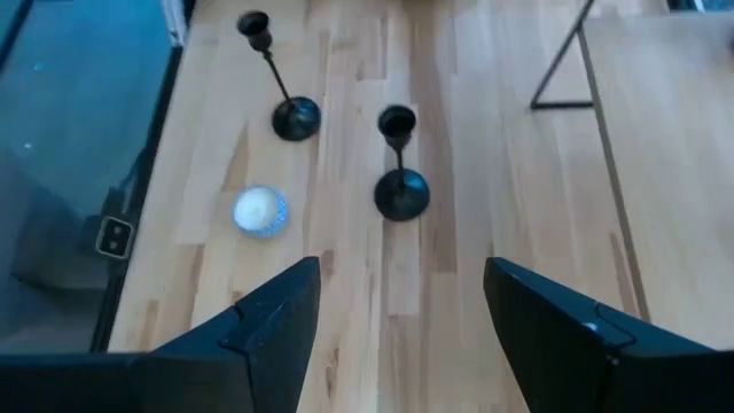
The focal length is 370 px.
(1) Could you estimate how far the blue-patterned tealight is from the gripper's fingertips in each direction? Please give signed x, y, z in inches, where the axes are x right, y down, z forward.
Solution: (-5.8, -0.8, 13.2)
